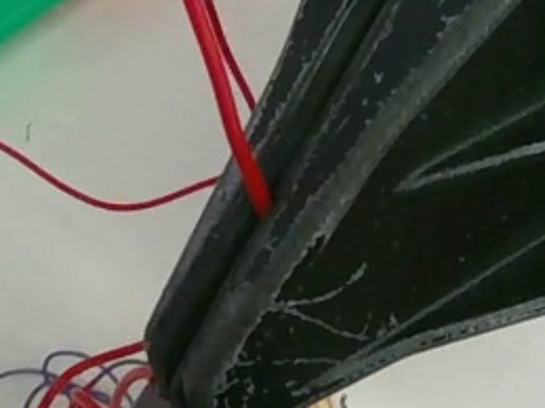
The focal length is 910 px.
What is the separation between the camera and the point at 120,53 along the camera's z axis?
439 millimetres

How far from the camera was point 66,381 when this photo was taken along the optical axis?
1.197 feet

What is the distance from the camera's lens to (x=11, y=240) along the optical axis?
388mm

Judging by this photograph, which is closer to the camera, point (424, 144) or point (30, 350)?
point (424, 144)

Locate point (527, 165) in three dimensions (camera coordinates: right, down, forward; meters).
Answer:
(0.030, -0.005, 0.112)

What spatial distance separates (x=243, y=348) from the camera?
10.0cm

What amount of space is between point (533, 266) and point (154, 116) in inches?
12.73

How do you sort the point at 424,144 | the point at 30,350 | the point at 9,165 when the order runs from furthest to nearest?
the point at 9,165 > the point at 30,350 > the point at 424,144

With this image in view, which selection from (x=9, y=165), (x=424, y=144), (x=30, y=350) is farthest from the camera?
(x=9, y=165)

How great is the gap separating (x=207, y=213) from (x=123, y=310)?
28.6 cm

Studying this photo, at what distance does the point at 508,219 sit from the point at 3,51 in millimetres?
354

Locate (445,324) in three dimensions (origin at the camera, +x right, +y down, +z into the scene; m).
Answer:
(0.022, 0.015, 0.116)

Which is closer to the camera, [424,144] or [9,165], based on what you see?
[424,144]

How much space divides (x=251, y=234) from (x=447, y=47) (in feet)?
0.096

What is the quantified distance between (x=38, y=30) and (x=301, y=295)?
1.198ft

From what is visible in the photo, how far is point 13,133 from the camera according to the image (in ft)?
1.343

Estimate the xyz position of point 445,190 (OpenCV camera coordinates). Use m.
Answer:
(0.020, -0.001, 0.107)

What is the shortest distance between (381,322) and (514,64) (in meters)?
0.034

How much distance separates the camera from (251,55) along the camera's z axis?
0.452 m

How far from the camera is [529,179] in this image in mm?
115

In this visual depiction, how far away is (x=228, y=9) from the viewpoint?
0.461 meters

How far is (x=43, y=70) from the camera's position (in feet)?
1.398
